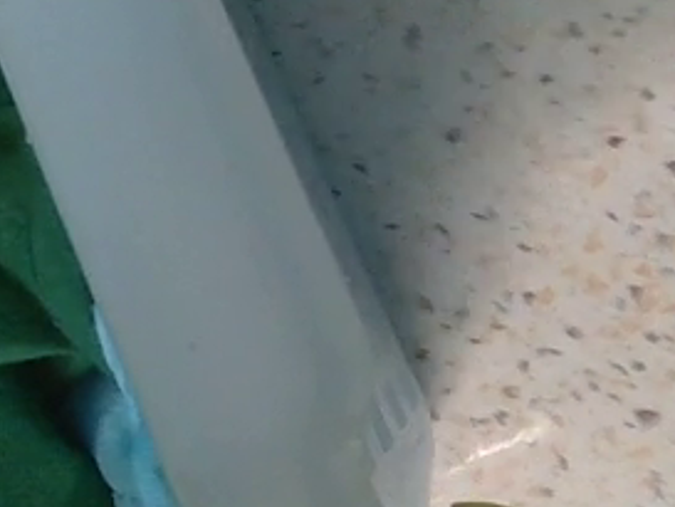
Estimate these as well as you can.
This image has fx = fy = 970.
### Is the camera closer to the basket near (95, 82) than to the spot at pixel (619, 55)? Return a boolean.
True

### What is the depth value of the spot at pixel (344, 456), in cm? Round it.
7

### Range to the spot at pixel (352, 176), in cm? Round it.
17

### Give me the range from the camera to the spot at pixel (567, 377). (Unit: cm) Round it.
16

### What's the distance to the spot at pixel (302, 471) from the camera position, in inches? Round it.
3

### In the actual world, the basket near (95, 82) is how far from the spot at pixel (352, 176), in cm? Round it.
10

